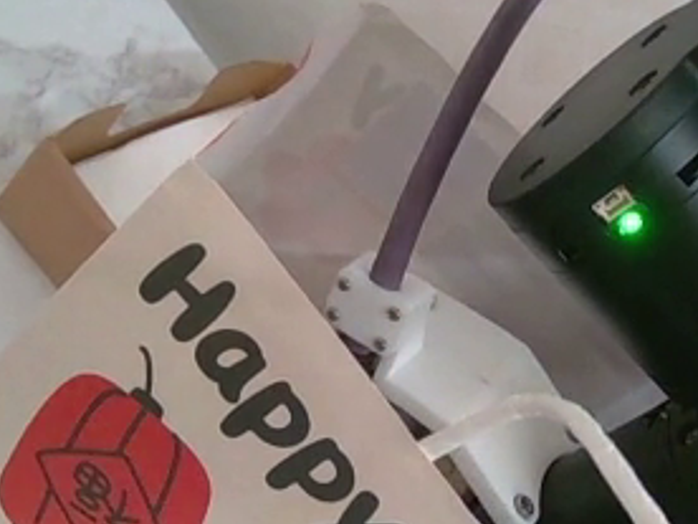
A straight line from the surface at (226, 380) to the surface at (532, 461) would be 6.7 centimeters long.
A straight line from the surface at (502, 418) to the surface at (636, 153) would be 5.3 centimeters long.
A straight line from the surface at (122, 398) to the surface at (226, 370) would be 2.9 centimeters long.
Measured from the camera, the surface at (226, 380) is 18.6 centimeters away.
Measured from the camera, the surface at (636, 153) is 16.5 centimeters away.
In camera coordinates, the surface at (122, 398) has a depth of 20.3 centimeters.
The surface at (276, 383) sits 18.1 centimeters from the camera.
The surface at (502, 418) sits 17.8 centimeters from the camera.
